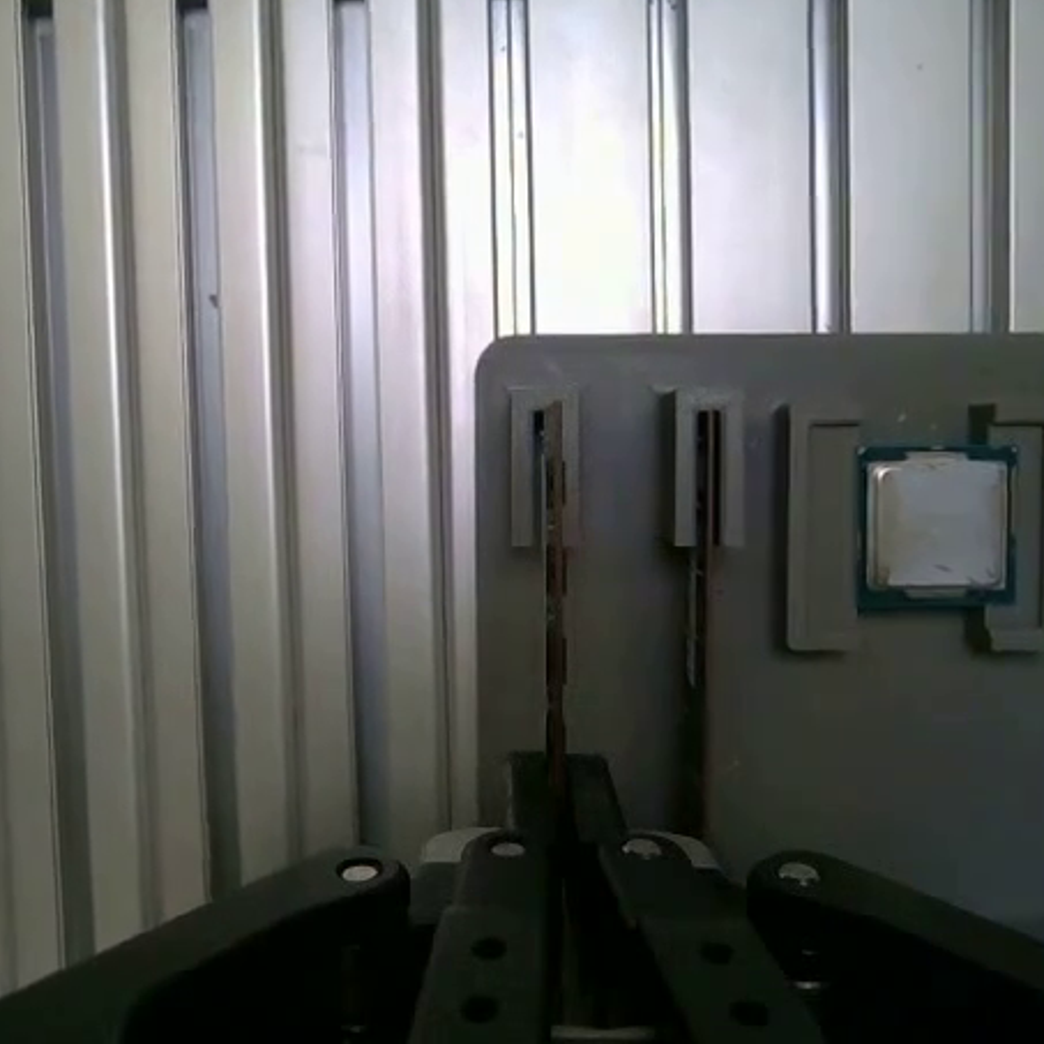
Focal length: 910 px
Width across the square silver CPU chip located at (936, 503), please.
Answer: 0.033 metres
